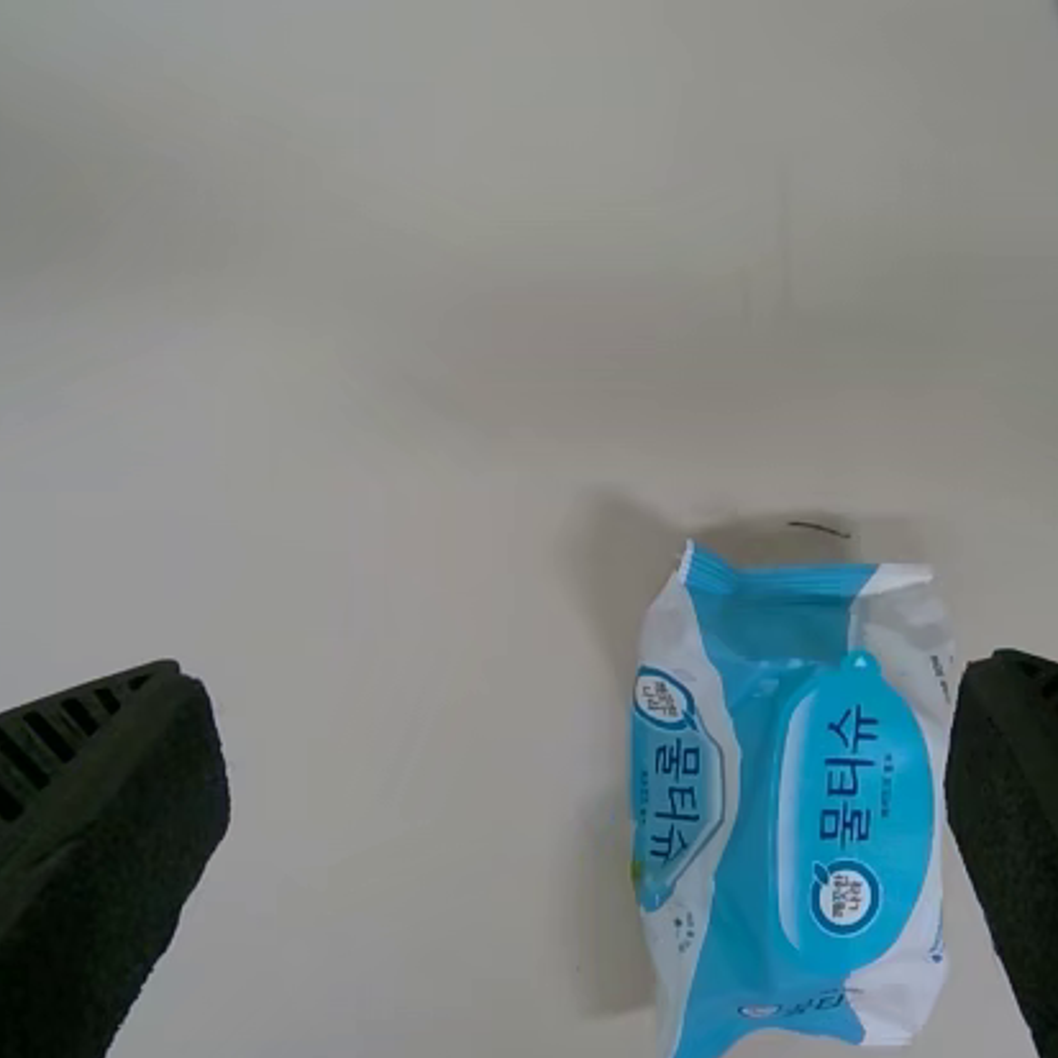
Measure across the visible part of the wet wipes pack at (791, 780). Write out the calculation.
Actual size: about 12.8 cm
Edges: (791, 569), (791, 1028)
Size in the image = 1028 - 569 = 459 px
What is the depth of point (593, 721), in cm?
29.1
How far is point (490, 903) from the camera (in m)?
0.277
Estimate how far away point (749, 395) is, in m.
0.315
